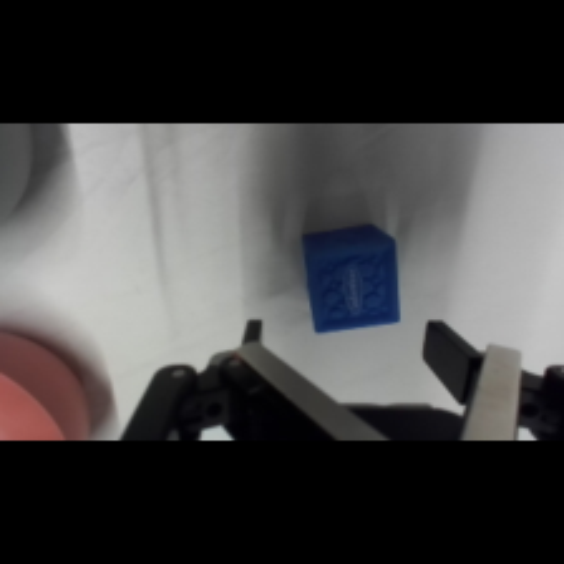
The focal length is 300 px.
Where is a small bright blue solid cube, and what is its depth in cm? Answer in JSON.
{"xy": [351, 273], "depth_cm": 17.8}
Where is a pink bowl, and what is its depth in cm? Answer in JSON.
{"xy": [28, 366], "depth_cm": 22.0}
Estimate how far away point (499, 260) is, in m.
0.225
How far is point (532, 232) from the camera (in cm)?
21.8
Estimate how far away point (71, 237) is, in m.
0.232
